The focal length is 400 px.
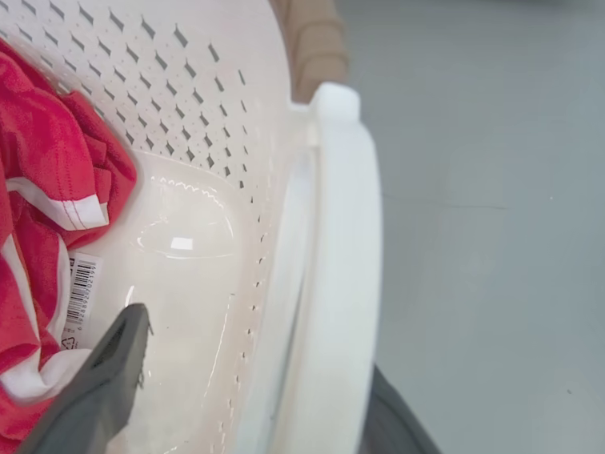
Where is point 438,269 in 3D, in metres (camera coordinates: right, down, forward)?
(0.072, 0.024, 0.231)

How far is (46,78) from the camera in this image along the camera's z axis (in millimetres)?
169

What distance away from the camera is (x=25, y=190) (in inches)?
6.73

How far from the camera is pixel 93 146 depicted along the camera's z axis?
0.176 m

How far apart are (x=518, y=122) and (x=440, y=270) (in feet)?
0.310

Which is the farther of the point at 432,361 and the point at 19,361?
the point at 432,361

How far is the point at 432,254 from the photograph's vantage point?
23.3 centimetres

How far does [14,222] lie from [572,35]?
0.320 metres

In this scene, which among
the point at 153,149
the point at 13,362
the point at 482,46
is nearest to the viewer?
the point at 13,362

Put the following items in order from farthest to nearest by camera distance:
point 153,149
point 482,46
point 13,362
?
point 482,46
point 153,149
point 13,362

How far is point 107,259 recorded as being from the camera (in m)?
0.194

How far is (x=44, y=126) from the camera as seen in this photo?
0.166 meters

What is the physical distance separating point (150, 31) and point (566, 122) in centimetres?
22.6

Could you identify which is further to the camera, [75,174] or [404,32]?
[404,32]

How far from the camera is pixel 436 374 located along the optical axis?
0.711ft

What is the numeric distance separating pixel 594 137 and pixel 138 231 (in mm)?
252

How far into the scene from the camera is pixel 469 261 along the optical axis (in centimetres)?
23.3

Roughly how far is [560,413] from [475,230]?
0.101 m

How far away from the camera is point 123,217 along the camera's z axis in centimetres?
19.5

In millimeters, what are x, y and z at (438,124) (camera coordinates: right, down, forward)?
(75, -57, 253)

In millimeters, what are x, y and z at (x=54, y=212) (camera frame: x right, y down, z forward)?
(-119, -8, 175)

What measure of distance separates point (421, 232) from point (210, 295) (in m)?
0.121

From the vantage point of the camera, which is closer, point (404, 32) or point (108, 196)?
point (108, 196)
